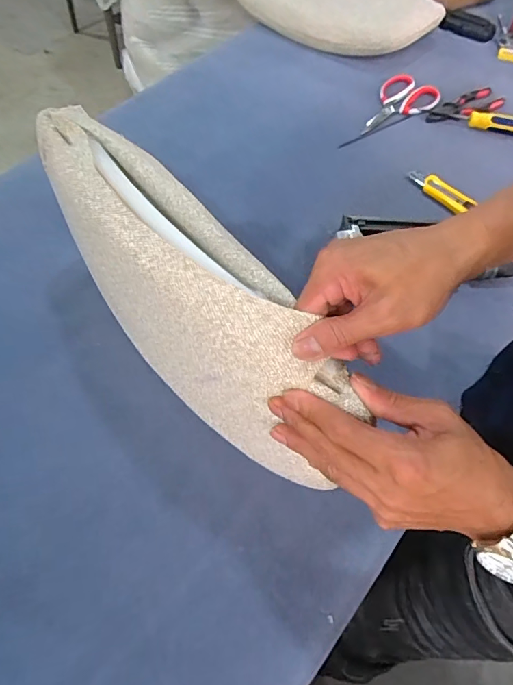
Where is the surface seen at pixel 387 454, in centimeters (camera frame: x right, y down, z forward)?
(7.6, 6.5, 25.7)

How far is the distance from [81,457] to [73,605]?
0.453ft

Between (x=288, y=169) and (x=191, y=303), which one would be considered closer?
(x=191, y=303)

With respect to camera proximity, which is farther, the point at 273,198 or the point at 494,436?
the point at 273,198

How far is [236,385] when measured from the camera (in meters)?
0.340

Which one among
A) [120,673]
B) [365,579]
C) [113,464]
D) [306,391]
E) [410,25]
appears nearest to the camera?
[306,391]

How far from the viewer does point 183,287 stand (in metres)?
0.316

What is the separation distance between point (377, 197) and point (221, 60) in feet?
1.514

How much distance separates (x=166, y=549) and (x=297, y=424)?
22.0 centimetres

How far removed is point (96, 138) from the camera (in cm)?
41.3

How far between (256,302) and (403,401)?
11.6cm

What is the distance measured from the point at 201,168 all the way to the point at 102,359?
14.31 inches

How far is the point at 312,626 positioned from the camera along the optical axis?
1.320ft

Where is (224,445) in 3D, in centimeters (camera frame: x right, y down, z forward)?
(-3.5, 11.0, 47.3)

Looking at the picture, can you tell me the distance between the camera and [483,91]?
2.663 feet

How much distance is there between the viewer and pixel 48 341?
542 mm

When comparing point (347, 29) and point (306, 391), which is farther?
point (347, 29)

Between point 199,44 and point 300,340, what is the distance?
1755 millimetres

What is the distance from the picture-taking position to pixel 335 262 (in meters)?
0.273

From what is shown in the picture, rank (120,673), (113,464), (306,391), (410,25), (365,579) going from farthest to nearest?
(410,25) > (113,464) > (365,579) > (120,673) > (306,391)

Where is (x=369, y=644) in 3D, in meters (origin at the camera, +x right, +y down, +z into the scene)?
(0.150, 0.401, 0.588)

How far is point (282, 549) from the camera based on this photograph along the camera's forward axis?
1.408 ft

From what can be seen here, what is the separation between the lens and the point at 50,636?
1.260 ft
